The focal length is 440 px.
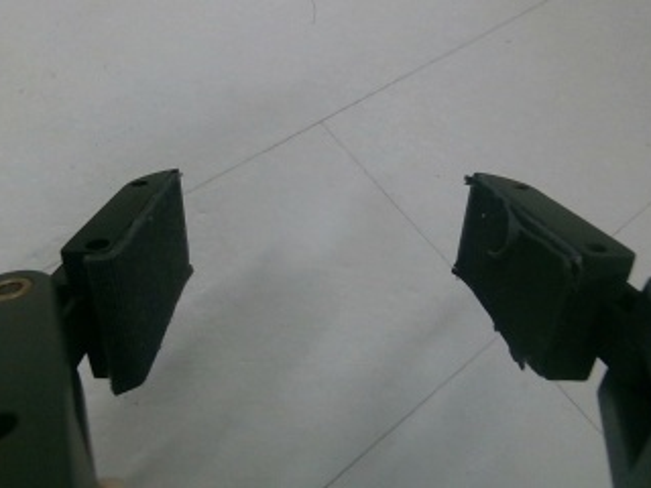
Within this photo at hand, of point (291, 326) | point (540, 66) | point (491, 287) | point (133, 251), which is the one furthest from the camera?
point (540, 66)

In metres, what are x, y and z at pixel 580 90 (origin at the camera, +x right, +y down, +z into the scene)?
(0.101, -0.061, 0.181)

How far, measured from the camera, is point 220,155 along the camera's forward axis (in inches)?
5.73

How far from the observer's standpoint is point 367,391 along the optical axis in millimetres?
119

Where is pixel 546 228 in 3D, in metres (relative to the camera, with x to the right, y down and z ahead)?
(0.041, -0.003, 0.084)

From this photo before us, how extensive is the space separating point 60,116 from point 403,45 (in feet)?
0.433

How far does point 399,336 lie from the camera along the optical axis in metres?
0.127

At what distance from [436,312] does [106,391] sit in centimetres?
9.3

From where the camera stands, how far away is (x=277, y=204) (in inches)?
5.53

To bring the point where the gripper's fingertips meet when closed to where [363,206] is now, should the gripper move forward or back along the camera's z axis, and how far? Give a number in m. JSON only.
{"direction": "forward", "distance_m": 0.037}

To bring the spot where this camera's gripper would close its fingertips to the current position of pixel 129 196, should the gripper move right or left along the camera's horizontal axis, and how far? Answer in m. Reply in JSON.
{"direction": "left", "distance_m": 0.039}

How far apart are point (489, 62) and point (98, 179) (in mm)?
154

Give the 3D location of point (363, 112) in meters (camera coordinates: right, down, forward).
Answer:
(0.013, -0.048, 0.162)

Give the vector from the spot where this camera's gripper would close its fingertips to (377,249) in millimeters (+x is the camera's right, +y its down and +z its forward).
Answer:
(19, 6, 31)

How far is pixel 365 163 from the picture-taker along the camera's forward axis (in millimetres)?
152

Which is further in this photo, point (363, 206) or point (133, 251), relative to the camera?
point (363, 206)

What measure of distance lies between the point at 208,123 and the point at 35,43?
75 millimetres

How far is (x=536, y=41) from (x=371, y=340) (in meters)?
0.150

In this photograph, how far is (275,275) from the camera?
13.0cm

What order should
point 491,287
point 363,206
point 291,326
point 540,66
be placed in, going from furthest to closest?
point 540,66 > point 363,206 > point 291,326 > point 491,287

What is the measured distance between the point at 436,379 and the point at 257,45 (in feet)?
0.445

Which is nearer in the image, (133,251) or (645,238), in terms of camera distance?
(133,251)

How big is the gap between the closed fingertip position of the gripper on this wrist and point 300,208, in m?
0.034

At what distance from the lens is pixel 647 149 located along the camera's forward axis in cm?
17.2

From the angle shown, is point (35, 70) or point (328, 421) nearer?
point (328, 421)

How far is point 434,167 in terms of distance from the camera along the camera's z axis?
155 mm

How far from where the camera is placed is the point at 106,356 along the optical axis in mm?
79
